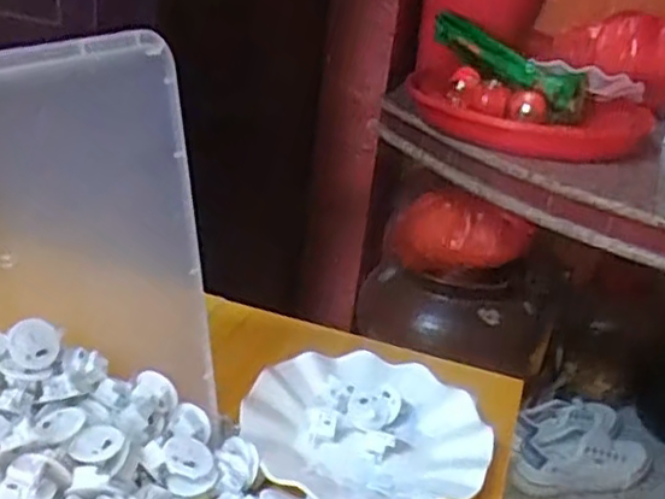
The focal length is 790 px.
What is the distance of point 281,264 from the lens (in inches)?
59.24

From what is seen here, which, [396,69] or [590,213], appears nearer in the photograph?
[590,213]

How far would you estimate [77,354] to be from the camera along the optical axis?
53.2 cm

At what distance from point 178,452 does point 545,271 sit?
0.881 meters

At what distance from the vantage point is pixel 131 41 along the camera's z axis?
0.434m

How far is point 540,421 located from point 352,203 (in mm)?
499

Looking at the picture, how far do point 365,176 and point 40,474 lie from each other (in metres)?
1.019

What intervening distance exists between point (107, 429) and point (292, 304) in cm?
106.8

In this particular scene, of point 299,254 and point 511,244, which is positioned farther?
point 299,254

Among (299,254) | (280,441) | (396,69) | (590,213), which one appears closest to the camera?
(280,441)

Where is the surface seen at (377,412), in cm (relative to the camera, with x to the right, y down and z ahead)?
(3.5, 12.6, 60.7)

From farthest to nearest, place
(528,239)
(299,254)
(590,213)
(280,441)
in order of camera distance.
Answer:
(299,254) → (528,239) → (590,213) → (280,441)

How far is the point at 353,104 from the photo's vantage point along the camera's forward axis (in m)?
1.313

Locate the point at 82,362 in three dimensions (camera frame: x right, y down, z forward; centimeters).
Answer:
(-16.7, 7.5, 52.9)

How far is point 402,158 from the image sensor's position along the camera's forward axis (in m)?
1.261

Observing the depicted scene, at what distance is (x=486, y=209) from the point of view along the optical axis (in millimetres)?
1203

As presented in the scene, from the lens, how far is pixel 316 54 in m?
1.251

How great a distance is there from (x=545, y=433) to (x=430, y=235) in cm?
37.0

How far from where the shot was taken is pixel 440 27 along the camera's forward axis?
1.263 metres

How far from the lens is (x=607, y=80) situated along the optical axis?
109.1cm

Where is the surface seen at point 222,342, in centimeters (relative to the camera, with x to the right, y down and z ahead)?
(-10.9, 9.2, 77.8)

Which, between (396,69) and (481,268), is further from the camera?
(396,69)

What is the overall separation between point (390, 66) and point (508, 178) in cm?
38.0
